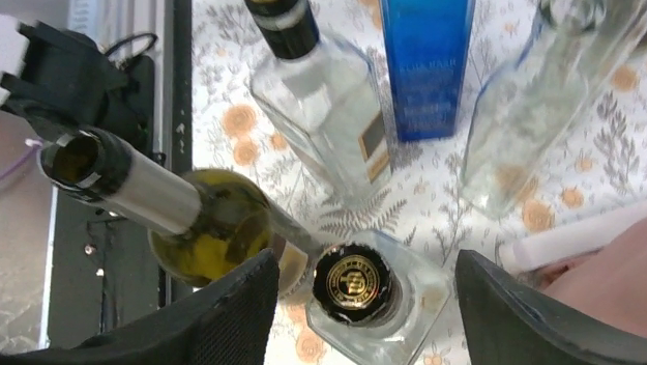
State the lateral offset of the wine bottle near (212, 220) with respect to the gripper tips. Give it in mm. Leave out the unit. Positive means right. -82
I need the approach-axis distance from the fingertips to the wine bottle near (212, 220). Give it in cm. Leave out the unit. 6.2
